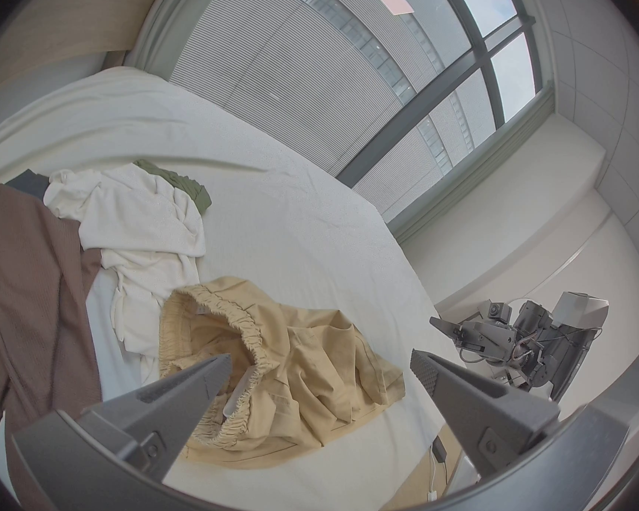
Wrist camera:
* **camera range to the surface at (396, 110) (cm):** 118.9
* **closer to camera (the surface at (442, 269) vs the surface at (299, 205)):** surface at (299, 205)
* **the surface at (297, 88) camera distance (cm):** 96.1
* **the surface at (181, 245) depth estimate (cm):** 22.0
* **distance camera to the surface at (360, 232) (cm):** 87.6
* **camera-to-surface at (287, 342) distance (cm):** 20.0
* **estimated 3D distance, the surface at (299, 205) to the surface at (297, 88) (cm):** 94.1
